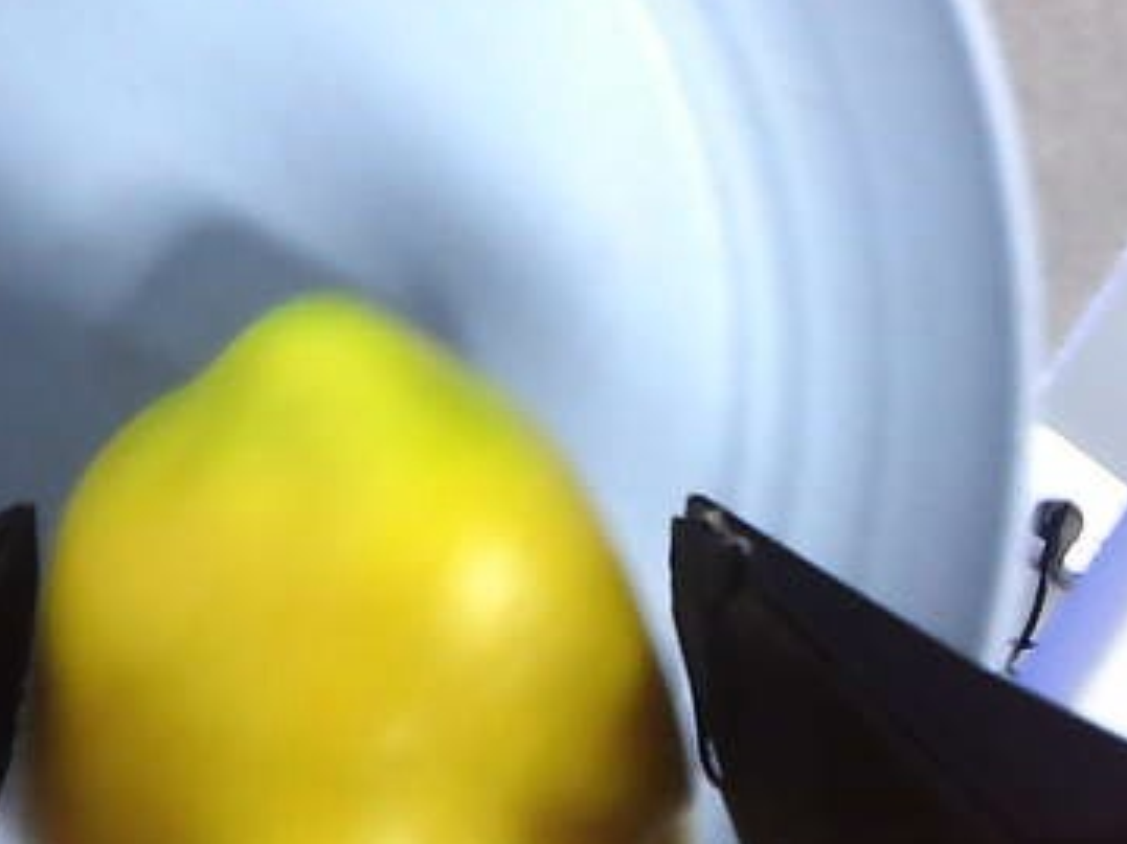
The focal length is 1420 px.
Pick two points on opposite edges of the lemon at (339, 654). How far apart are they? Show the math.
Real size ≈ 5.3 cm
Endpoints: (39, 654), (654, 654)
Apparent size = 654 - 39 = 615 px
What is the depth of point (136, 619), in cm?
11.6
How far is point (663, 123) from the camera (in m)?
0.194
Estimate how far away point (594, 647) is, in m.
0.116
